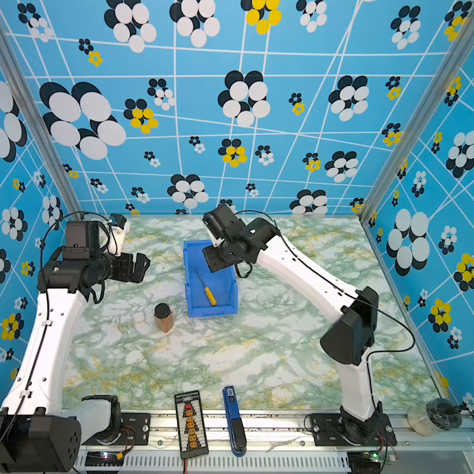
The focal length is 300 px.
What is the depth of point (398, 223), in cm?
107.3
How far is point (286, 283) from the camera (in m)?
1.027
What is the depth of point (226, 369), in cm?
84.9
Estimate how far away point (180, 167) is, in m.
1.095
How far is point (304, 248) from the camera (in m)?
1.121
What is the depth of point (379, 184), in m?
1.111
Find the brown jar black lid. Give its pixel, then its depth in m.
(164, 316), 0.850 m
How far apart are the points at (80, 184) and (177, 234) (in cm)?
41.8
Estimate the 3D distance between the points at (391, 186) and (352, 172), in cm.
14.8
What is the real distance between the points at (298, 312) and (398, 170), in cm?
61.6
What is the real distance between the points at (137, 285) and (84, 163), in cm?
47.9
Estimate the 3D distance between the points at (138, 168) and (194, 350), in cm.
66.8
